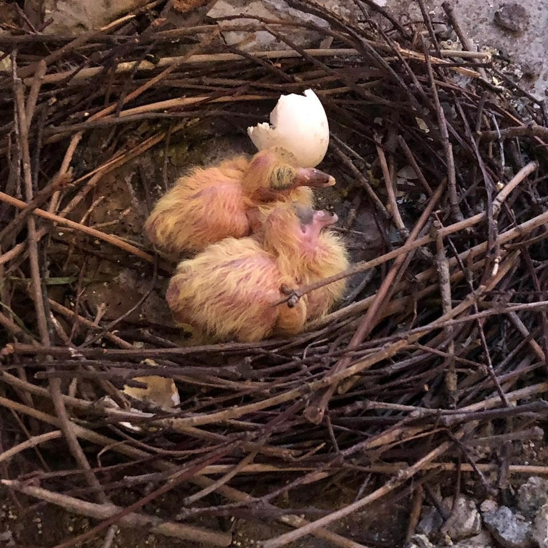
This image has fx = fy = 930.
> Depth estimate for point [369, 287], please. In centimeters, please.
36.7 centimetres
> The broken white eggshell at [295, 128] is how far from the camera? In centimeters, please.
34.8 centimetres
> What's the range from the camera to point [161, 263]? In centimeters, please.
36.6 centimetres
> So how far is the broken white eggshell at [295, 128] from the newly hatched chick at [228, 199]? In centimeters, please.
3.7 centimetres
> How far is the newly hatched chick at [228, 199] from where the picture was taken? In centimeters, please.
34.5 centimetres
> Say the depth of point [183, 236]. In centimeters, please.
34.2 centimetres
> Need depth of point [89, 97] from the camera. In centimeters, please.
36.7 centimetres
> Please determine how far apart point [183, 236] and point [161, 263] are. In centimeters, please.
2.8 centimetres
